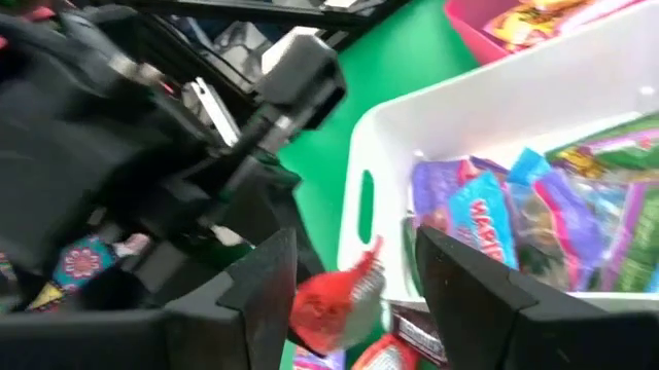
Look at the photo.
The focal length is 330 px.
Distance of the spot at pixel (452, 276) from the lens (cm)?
It's roughly 8.2 cm from the lens.
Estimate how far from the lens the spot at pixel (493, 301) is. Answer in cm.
I'd estimate 6.7 cm.
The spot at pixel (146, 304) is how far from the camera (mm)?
Around 156 mm.
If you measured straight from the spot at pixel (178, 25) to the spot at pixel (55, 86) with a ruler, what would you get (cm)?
Close to 49.2 cm.
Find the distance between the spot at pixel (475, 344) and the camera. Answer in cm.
Looks like 7.4 cm.
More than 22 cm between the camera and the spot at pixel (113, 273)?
No.
